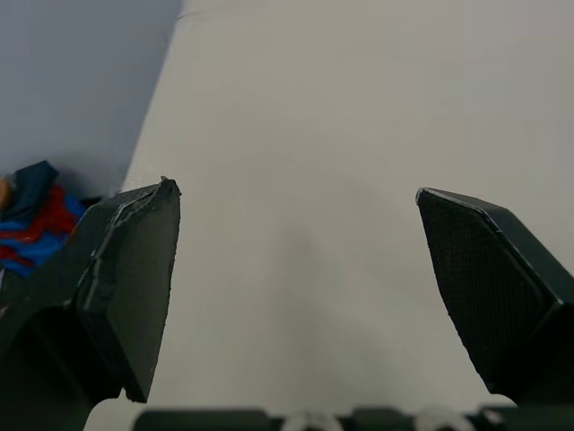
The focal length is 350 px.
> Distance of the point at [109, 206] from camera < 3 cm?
no
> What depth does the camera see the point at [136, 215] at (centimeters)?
~6.9 cm
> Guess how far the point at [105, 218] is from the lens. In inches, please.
~2.7 in
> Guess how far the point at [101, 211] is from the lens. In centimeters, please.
~7.0 cm
